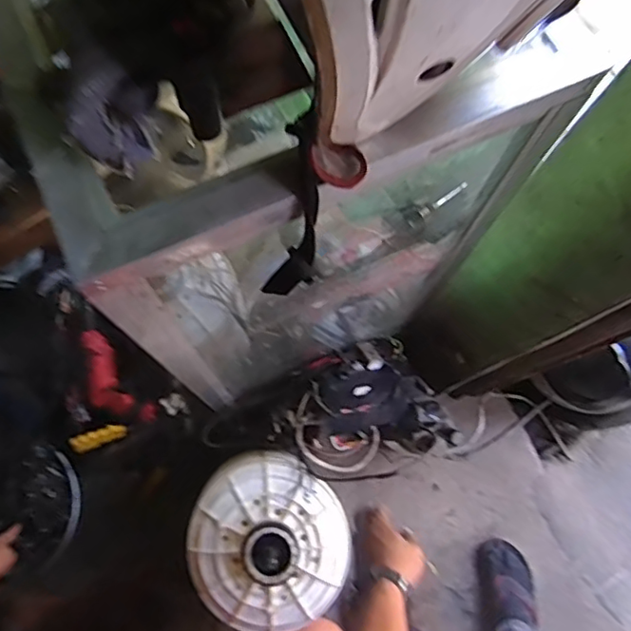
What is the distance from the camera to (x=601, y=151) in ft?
1.826

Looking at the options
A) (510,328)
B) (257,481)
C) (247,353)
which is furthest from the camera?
(247,353)

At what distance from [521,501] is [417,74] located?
129.7 cm

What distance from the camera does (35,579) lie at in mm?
1164

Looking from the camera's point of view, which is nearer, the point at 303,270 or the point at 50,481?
the point at 303,270

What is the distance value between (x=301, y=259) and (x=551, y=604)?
119.6cm

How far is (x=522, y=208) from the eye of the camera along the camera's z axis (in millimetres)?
720

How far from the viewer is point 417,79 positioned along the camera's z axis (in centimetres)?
28.7

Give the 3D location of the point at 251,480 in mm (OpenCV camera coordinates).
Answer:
(-111, 278, 995)

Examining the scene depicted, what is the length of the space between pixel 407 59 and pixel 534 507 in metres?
1.329

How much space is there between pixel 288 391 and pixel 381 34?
0.825 meters

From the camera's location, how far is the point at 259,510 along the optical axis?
97.9cm

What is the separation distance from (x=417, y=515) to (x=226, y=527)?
0.536 m

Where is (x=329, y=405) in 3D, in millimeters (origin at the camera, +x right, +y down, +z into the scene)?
(21, 150, 990)

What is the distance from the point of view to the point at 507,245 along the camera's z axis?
78.0 cm

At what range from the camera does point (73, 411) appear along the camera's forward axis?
1214mm

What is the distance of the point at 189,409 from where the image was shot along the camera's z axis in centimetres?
116.9

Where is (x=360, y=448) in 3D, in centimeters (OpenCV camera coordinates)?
(8.8, 26.4, 118.8)

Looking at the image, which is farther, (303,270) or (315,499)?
(315,499)

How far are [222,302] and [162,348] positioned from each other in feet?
0.448

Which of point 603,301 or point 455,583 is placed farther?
point 455,583

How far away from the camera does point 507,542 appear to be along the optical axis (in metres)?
1.352

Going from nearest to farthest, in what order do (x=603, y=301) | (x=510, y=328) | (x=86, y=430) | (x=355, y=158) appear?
(x=355, y=158)
(x=603, y=301)
(x=510, y=328)
(x=86, y=430)
